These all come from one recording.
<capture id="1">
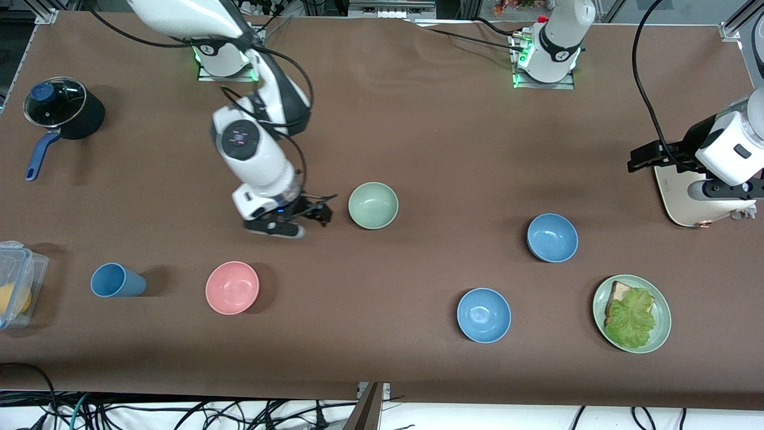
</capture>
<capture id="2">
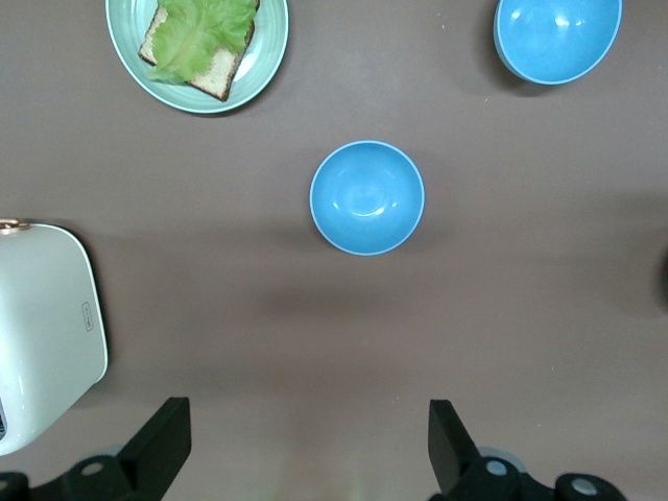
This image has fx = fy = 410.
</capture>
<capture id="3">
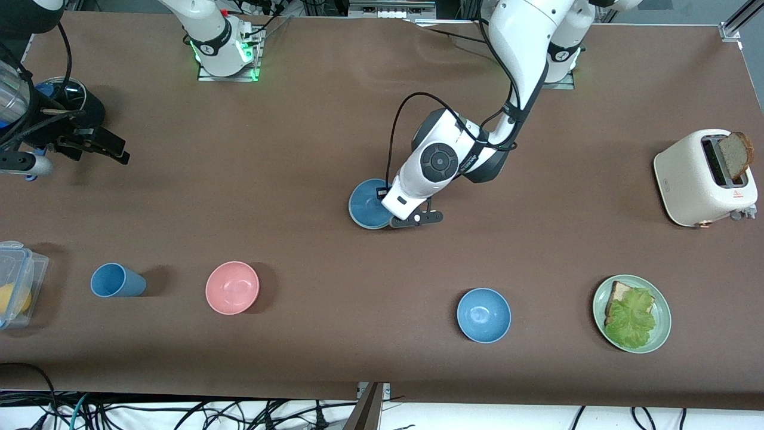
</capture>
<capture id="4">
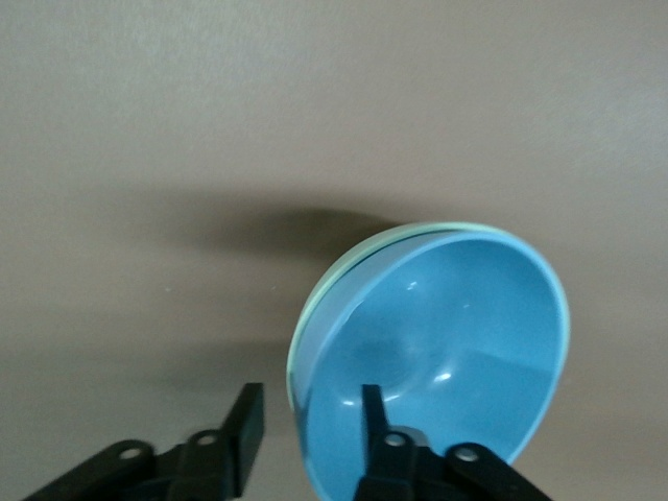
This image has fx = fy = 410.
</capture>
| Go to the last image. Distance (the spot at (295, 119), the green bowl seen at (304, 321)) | 9.8 centimetres |
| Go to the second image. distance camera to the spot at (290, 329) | 57.4 centimetres |
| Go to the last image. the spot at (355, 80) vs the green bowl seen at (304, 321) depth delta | 2.6 centimetres |
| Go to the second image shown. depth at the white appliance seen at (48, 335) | 44.2 centimetres |
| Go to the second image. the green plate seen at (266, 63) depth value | 47.2 centimetres |
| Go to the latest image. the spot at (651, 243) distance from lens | 25.2 centimetres |
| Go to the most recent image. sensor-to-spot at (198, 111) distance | 18.7 centimetres |
